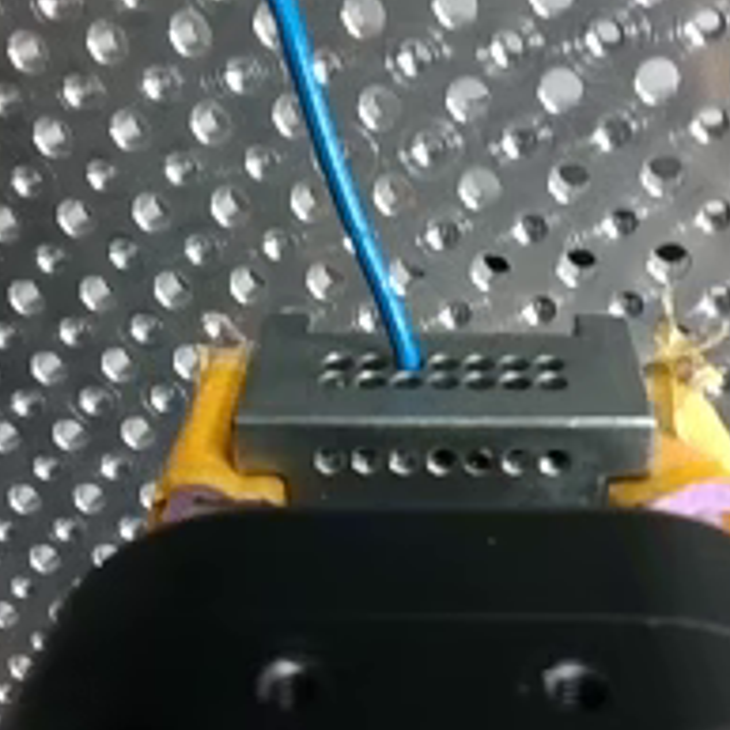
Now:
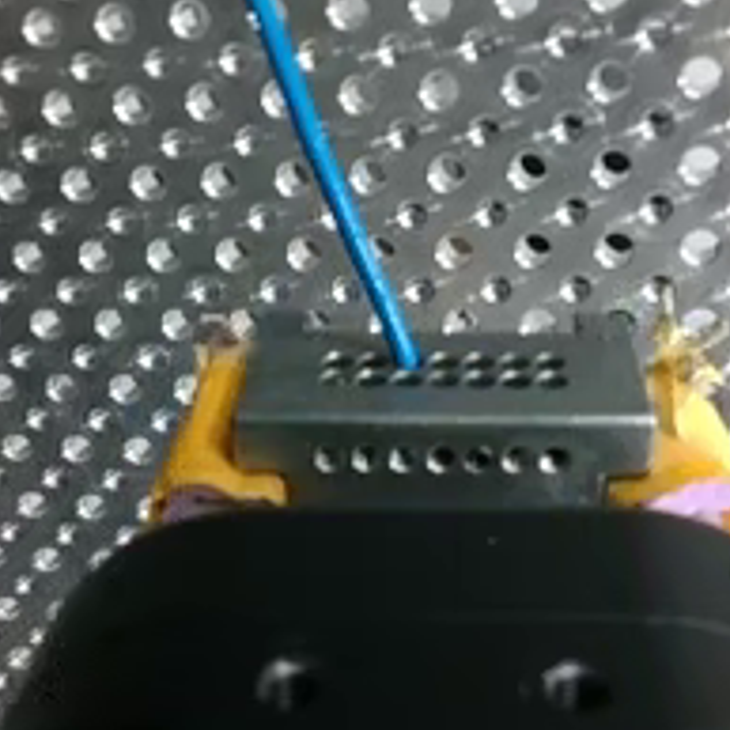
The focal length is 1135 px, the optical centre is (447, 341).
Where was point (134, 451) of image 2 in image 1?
hidden
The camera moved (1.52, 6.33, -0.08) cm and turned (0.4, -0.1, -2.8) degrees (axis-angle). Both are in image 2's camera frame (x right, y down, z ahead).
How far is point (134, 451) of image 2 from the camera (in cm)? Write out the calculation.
In image 1: hidden, so can't triangulate
Estimated depth ≈ 33.0 cm
